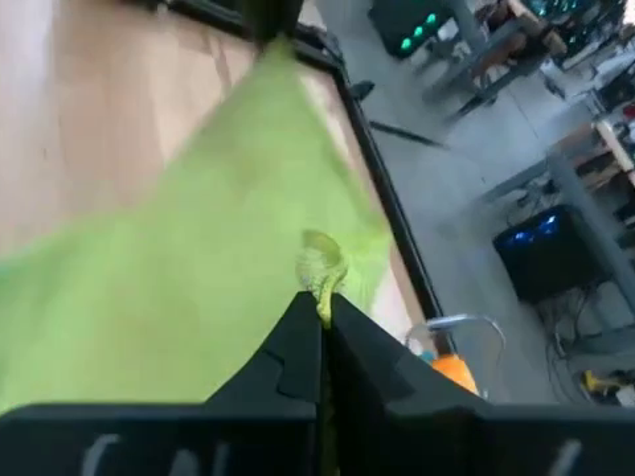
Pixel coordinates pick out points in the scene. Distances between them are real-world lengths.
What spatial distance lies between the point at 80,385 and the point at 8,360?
4.8cm

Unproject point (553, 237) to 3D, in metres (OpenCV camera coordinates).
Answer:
(1.538, -0.004, 2.924)

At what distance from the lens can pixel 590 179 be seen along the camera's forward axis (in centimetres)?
312.8

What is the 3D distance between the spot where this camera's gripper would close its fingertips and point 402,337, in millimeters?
451

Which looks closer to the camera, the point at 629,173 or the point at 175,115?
the point at 175,115

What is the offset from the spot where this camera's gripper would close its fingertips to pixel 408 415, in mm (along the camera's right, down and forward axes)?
(8, 3, -56)

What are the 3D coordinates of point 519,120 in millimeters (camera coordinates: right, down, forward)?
(2033, -1186, 4506)

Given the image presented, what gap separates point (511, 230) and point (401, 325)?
2845 millimetres

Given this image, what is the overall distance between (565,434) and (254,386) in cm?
3.8

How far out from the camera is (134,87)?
0.439 m

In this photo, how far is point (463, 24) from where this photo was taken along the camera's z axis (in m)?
3.169

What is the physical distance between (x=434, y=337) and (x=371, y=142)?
0.309m

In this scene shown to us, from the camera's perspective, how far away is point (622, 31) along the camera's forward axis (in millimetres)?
4056

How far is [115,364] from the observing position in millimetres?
302

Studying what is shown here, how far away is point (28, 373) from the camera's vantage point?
26.9cm

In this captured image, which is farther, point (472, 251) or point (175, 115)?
point (472, 251)

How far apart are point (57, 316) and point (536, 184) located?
3.637 m

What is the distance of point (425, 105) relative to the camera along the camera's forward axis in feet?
11.303

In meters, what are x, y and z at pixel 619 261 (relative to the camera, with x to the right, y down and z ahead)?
(1.880, 0.145, 2.811)

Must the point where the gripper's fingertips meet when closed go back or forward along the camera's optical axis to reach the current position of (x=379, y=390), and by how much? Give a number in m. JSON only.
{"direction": "back", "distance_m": 0.047}

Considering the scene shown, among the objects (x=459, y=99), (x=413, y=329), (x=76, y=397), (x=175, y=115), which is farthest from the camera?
(x=459, y=99)

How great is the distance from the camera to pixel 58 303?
29.8 centimetres

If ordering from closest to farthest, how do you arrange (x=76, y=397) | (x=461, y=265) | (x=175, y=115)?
(x=76, y=397) < (x=175, y=115) < (x=461, y=265)

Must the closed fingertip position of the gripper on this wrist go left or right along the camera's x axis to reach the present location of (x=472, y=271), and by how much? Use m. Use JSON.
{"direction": "right", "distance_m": 0.942}

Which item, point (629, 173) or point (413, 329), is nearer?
point (413, 329)

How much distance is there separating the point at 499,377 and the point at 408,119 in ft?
5.895

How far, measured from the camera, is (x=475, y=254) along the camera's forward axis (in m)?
2.848
